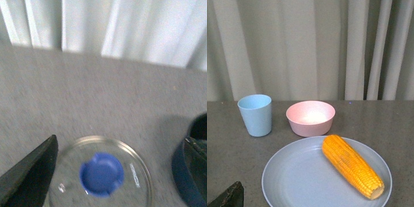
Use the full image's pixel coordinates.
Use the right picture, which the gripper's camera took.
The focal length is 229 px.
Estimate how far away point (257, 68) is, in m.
0.686
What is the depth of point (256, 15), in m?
0.609
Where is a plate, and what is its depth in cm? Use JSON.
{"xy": [307, 191], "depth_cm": 40.5}
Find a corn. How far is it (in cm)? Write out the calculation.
Pixel: (352, 165)
Endpoints: (343, 175), (362, 157)
Span in the image = sqrt((362 - 343)**2 + (175 - 157)**2) = 26 px
Physical span ~ 4.7 cm
Depth = focal length * physical span / span in the image = 229 * 4.7 / 26 = 41.4 cm
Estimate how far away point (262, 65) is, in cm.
68.9
